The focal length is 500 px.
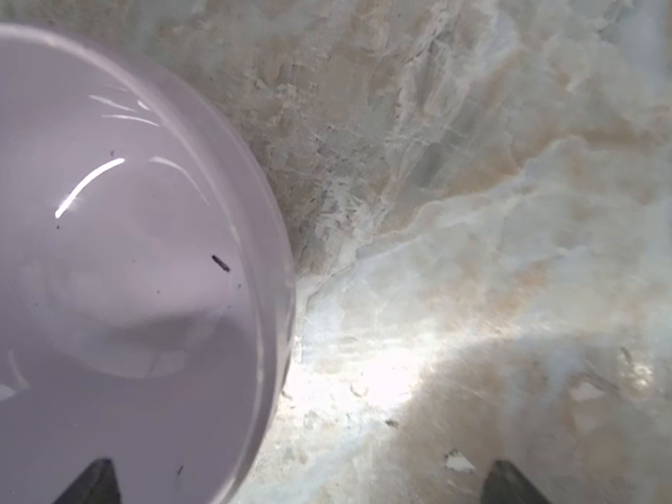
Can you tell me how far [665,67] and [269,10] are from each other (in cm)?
10.7

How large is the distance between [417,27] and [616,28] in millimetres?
50

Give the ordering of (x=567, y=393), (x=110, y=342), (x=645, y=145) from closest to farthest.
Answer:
(x=645, y=145), (x=567, y=393), (x=110, y=342)

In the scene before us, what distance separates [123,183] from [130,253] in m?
0.02

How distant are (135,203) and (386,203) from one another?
86 mm

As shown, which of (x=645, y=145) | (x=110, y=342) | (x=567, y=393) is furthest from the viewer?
(x=110, y=342)

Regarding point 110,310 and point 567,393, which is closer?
point 567,393

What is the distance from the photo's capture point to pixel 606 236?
14.0 cm

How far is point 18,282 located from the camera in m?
0.16

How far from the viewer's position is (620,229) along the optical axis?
0.14 meters

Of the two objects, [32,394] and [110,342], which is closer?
[32,394]

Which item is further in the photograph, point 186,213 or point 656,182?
point 186,213

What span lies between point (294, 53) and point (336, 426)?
114mm

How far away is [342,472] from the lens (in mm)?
176

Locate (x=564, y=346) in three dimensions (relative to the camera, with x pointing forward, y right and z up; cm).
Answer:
(15.0, 6.5, -2.5)

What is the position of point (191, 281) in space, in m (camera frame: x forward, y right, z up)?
(0.170, -0.051, -0.009)

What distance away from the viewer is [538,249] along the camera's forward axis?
145 millimetres

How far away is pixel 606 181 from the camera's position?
137 millimetres

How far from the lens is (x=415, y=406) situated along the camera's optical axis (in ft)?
0.54

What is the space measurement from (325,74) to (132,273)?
0.09m

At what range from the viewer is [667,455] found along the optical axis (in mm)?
151

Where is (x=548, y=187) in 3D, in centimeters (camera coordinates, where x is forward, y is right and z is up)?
(14.0, 5.8, 1.7)

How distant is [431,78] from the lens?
0.456 ft
